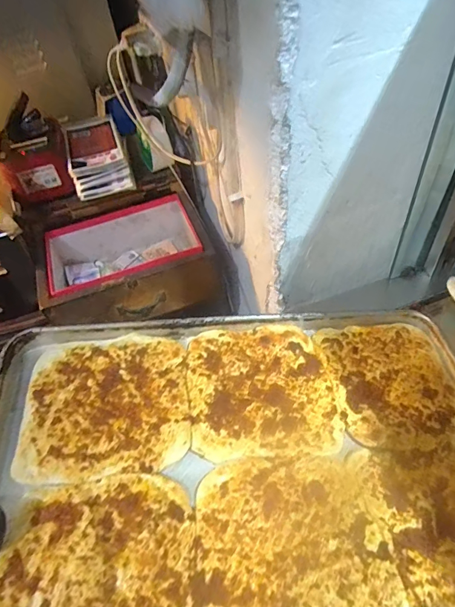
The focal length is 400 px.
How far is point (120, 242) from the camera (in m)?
0.79
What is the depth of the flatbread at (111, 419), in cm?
48.9
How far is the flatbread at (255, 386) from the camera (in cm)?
52.5
